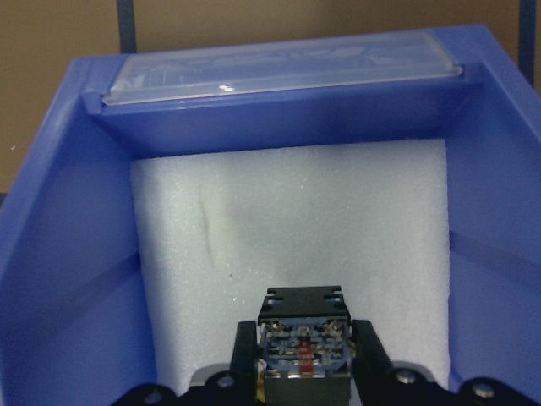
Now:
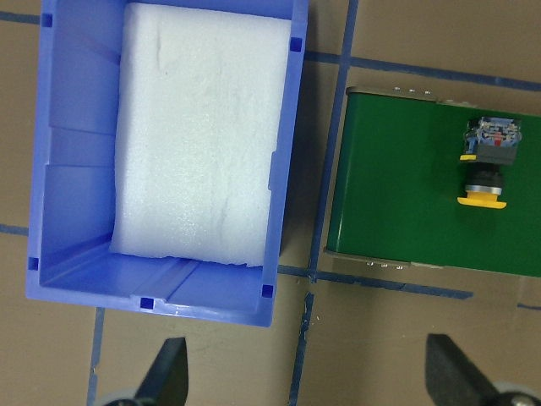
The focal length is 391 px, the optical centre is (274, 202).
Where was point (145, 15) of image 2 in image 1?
[172, 178]
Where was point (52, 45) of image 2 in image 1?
out of view
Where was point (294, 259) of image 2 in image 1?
out of view
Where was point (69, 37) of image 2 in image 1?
[41, 337]
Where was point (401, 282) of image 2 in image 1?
out of view
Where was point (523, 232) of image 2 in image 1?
out of view
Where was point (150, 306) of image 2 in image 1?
out of view
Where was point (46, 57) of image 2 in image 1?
out of view
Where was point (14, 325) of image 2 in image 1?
out of view
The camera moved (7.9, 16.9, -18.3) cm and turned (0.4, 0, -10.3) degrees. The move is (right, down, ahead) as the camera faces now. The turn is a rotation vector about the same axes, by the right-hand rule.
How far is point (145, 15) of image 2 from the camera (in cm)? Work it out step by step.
Same point in image 1: (172, 178)
Lens distortion: small
With the camera's turn undone = (172, 178) rotated by (-0.4, 0, 10.3) degrees = (178, 163)
Parallax in y = 163 - 15 = 148 px
Pixels from centre = 163 - 202 = -39 px
Depth = (focal length × move down - pixels from centre × move ahead) / parallax = (391 × 16.9 - (-39) × (-18.3)) / 148 = (6607.9 - 713.7) / 148 = 5894.2 / 148 = 39.8 cm
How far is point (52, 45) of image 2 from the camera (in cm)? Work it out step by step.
Same point in image 1: out of view, so can't triangulate
Depth ≈ 30.1 cm
